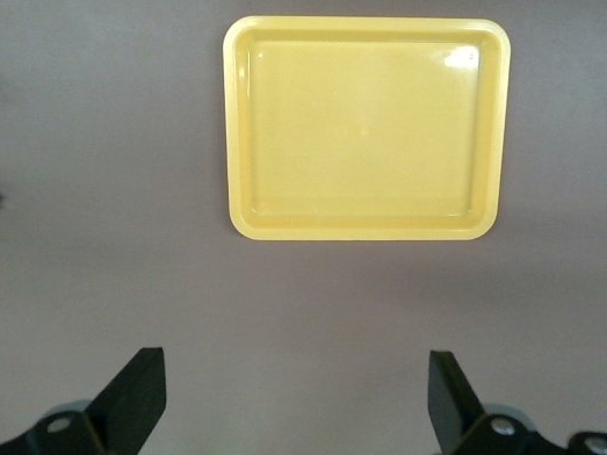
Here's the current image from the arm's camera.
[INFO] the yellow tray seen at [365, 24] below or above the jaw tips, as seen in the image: above
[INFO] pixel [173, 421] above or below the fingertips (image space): below
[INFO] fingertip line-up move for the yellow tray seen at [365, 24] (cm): right 5, then up 21
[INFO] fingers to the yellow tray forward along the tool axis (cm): 37
